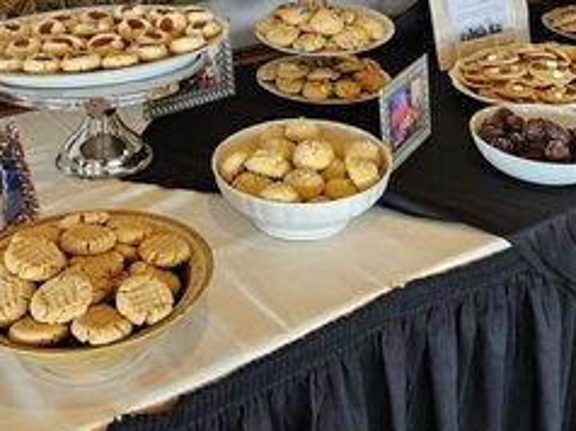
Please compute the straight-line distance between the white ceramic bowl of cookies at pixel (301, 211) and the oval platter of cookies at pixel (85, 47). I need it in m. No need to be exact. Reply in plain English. The distance from the white ceramic bowl of cookies at pixel (301, 211) to the oval platter of cookies at pixel (85, 47) is 0.4 metres.
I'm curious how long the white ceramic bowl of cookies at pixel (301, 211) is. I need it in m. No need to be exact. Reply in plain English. The overall length of the white ceramic bowl of cookies at pixel (301, 211) works out to 0.2 metres.
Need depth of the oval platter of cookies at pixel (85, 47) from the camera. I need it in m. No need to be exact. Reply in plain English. The camera sees the oval platter of cookies at pixel (85, 47) at a depth of 1.5 metres.
